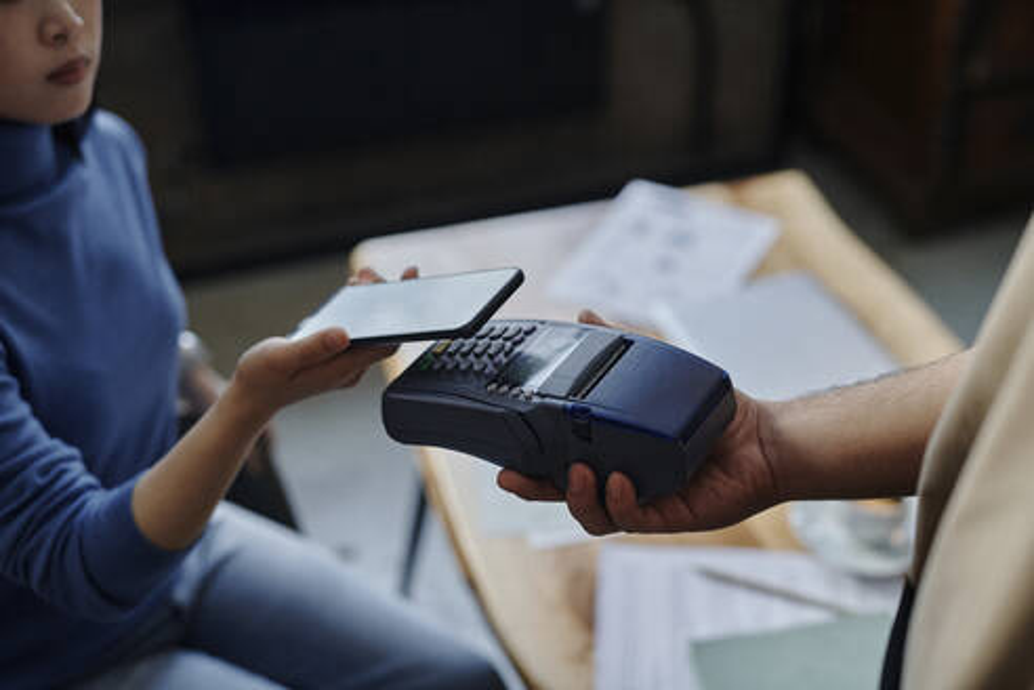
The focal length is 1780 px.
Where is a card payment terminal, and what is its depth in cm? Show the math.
Pixel: (564, 400)
Endpoints: (387, 388), (732, 417)
Apparent span = √((732 − 387)² + (417 − 388)²) = 346 px
Physical span ≈ 19.0 cm
Depth = focal length × physical span / apparent span = 1780 × 19.0 / 346 = 97.7 cm
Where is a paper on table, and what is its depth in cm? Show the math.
Pixel: (778, 337)
Endpoints: (654, 316), (892, 358)
Apparent span = √((892 − 654)² + (358 − 316)²) = 242 px
Physical span ≈ 18.0 cm
Depth = focal length × physical span / apparent span = 1780 × 18.0 / 242 = 132.4 cm
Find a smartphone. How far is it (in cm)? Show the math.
Pixel: (415, 308)
Endpoints: (295, 331), (520, 285)
Apparent span = √((520 − 295)² + (331 − 285)²) = 230 px
Physical span ≈ 12.8 cm
Depth = focal length × physical span / apparent span = 1780 × 12.8 / 230 = 99.1 cm
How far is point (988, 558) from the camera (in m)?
0.73
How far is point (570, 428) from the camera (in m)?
0.96
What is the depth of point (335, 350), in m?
0.98
